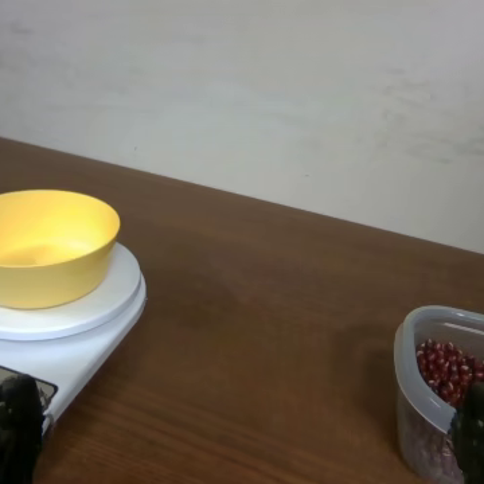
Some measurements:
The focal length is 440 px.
[request] Which side of the image, right or left, is nearer to the pale yellow bowl seen at (30,239)?
[reply] left
[request] If the hand sits mid-frame, which side of it, left or right, has more room to spare because of the pale yellow bowl seen at (30,239)?
[reply] right
